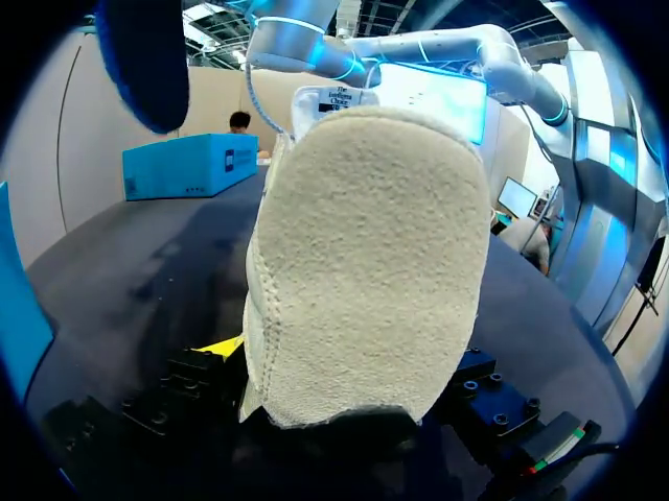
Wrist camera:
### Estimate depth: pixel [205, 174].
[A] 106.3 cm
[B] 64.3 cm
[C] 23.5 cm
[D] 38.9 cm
D

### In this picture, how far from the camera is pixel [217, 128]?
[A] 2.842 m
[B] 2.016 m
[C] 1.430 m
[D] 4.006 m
B

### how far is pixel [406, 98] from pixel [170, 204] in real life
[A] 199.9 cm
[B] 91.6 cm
A

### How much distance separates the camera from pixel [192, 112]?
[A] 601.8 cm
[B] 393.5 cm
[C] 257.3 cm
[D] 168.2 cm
D

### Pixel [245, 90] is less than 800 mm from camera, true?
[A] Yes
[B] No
B

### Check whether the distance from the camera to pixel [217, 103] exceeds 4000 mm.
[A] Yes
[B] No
B

